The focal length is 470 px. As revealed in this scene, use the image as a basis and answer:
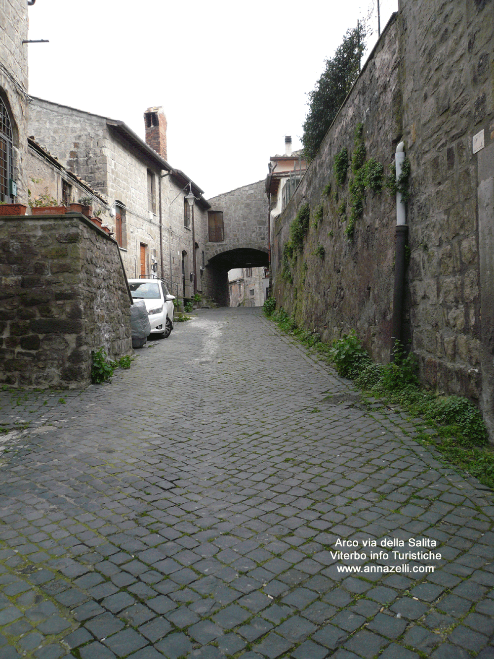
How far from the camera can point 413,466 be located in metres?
3.46

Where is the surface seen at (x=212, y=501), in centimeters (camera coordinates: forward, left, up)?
(320, 24, -117)

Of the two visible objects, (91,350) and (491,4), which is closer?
(491,4)

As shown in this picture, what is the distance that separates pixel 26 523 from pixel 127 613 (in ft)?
3.79

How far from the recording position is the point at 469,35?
384 centimetres

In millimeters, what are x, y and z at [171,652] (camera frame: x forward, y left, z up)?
(1891, 304, -1302)

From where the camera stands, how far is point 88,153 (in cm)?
1579

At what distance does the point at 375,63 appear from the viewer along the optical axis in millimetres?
6109

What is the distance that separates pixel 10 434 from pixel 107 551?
8.17 ft

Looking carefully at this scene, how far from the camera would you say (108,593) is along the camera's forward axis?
2.25 meters

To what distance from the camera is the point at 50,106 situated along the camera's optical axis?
52.4ft

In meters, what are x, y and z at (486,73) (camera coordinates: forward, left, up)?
(3.59, -1.83, 1.96)

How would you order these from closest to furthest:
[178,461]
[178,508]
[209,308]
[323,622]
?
[323,622] → [178,508] → [178,461] → [209,308]

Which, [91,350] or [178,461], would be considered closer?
[178,461]

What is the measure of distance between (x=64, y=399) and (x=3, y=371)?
1126 mm

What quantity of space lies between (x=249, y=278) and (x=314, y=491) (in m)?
48.6

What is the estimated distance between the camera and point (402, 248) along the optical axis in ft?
17.1

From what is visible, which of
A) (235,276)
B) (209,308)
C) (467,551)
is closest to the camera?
(467,551)

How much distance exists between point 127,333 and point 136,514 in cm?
641

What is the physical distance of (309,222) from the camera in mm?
10703

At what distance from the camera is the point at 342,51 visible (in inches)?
481

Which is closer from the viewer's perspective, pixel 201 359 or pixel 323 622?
pixel 323 622

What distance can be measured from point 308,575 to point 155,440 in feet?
7.98
